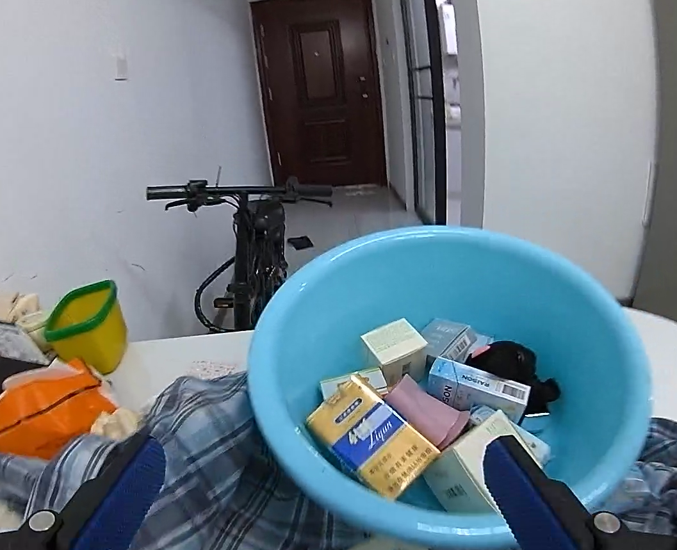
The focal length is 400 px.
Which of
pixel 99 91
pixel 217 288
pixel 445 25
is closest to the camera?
pixel 99 91

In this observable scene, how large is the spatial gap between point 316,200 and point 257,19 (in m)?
3.210

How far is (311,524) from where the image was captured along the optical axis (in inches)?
10.07

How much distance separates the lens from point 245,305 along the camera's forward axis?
103.5 cm

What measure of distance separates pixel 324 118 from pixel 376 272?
363.7cm

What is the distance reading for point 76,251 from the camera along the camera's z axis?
821mm

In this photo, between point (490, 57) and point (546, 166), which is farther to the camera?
point (546, 166)

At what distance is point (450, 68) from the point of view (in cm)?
219.8

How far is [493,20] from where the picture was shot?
119.2cm

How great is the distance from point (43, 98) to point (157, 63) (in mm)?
769

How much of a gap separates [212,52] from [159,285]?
1.549 m

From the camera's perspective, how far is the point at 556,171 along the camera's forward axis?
1457mm

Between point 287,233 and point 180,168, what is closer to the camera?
point 180,168

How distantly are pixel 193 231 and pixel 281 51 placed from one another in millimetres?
2588

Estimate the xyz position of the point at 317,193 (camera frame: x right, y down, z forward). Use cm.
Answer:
(-5.6, -22.4, 105.5)

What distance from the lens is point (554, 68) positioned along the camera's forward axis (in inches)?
49.40

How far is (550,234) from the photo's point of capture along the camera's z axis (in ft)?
5.216

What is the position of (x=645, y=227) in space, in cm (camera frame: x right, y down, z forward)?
(154.2, -29.6, 153.5)

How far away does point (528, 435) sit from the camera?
26.2 centimetres

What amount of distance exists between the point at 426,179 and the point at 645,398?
108.06 inches

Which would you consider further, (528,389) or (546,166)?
(546,166)

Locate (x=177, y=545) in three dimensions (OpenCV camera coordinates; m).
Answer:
(-0.092, 0.151, 0.170)

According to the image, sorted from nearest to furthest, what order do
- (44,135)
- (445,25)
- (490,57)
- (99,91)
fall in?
(44,135) < (99,91) < (490,57) < (445,25)
